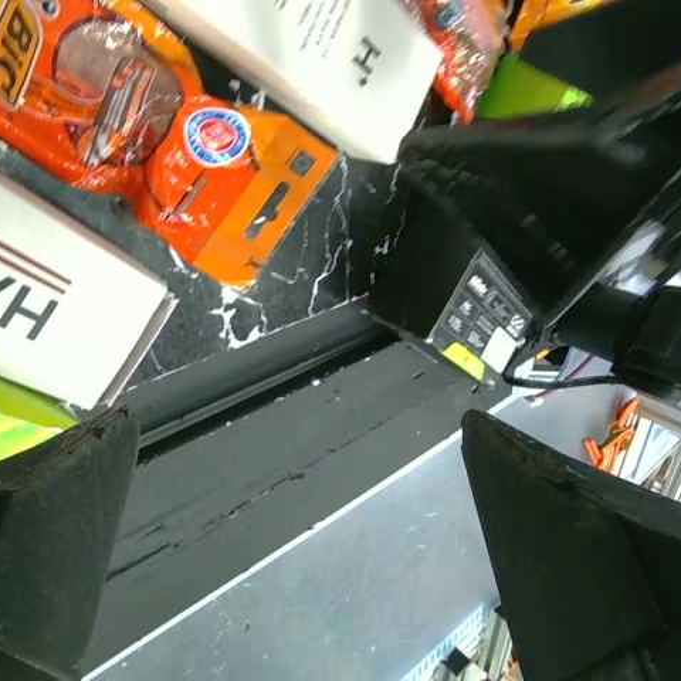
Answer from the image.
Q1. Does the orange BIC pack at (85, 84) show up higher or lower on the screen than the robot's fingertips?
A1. higher

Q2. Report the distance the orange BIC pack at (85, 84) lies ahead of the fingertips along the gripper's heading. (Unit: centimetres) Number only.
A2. 10.5

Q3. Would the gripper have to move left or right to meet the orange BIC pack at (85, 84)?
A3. left

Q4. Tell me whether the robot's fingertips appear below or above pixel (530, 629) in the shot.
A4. above

